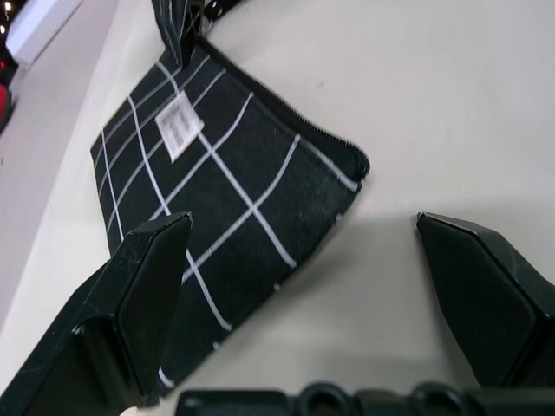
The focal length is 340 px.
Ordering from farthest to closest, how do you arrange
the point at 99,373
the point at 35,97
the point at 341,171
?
the point at 35,97 → the point at 341,171 → the point at 99,373

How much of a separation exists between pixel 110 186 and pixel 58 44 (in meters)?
0.448

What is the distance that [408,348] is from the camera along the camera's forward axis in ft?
0.313

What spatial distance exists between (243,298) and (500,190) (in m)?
0.090

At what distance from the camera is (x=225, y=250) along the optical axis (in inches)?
5.17

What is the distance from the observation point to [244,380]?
0.121 meters

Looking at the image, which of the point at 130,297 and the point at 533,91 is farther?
the point at 533,91

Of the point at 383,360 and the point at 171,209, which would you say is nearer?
the point at 383,360

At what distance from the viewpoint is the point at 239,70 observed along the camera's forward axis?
175mm

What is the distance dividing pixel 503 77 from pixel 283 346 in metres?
0.115

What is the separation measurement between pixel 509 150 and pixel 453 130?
18mm

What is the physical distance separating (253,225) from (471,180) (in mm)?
74

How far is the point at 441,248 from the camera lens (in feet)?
0.279

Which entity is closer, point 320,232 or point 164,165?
point 320,232

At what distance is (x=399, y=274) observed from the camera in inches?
4.09

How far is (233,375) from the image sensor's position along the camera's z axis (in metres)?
0.124

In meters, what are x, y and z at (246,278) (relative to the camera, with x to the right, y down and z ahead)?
(-0.010, 0.025, 0.124)

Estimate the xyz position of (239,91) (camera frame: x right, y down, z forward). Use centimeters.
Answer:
(-1.7, -5.8, 16.6)

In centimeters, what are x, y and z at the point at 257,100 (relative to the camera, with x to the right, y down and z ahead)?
(-0.8, -5.0, 15.5)

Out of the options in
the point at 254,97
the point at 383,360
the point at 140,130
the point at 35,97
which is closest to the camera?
the point at 383,360

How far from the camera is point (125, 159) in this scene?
0.209 meters

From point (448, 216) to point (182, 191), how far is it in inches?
4.41

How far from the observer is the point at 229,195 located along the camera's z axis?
14.0 centimetres
